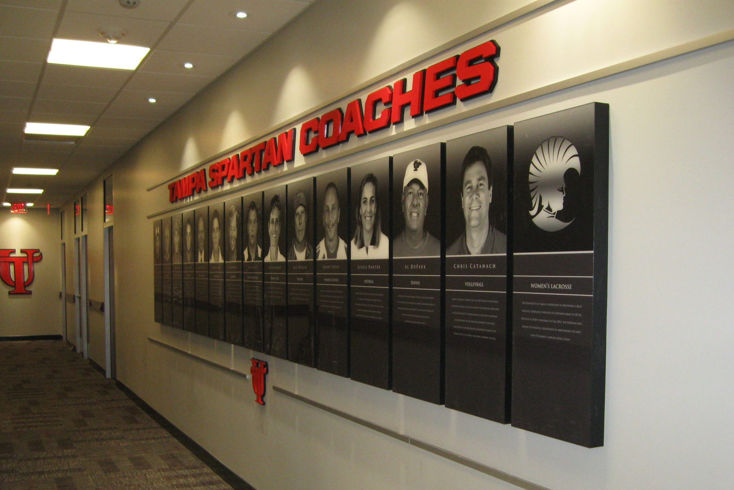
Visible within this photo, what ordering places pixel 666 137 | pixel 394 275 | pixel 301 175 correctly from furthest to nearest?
1. pixel 301 175
2. pixel 394 275
3. pixel 666 137

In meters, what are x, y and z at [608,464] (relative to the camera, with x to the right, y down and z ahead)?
(0.79, 0.72, 2.21)

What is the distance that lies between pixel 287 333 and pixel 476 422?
6.47 feet

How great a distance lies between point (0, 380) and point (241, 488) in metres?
7.78

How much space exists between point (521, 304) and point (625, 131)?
0.71 m

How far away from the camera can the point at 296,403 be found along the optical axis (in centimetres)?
455

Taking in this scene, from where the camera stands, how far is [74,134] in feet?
27.5

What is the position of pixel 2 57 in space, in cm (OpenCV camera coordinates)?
(-285, -146, 525)

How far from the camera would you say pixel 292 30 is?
4598 mm

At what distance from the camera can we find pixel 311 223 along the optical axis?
420 centimetres

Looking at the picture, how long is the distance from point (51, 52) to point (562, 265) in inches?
178

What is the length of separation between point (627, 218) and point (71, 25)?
13.3ft

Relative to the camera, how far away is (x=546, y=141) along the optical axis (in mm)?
2381

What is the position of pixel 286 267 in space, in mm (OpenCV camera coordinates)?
(-545, 153, 4547)

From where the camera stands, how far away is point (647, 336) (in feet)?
6.86

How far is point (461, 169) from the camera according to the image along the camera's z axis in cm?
281

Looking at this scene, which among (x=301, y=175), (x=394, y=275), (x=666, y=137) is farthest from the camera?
(x=301, y=175)

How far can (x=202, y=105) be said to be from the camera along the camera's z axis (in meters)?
6.46

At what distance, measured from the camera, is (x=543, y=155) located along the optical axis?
7.83ft

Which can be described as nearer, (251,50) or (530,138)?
(530,138)

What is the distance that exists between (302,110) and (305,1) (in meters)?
0.68

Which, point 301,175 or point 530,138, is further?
point 301,175
